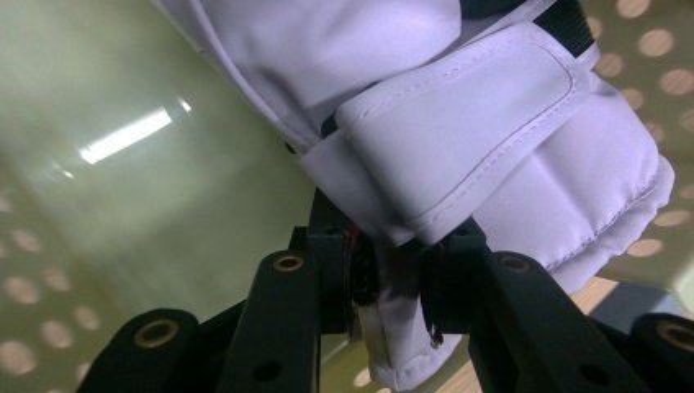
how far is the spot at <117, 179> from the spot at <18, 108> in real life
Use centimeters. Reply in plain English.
Best guess: 4.0 centimeters.

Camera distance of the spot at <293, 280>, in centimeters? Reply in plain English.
Close to 6.7 centimeters.

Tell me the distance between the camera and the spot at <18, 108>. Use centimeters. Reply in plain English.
About 12.6 centimeters from the camera.

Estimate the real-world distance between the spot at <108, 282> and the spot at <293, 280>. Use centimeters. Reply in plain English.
About 9.9 centimeters, straight-line.

